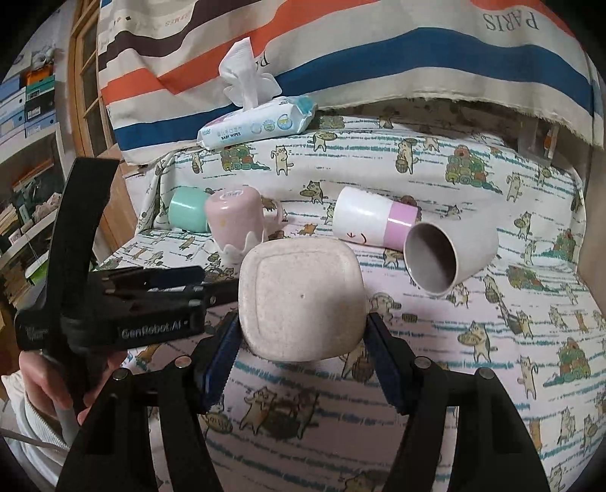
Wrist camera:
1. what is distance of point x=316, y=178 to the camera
36.1 centimetres
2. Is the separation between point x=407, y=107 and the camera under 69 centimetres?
Yes
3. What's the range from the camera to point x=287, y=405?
15.7 centimetres
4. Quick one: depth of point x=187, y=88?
35.3 centimetres
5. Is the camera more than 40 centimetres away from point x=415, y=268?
No
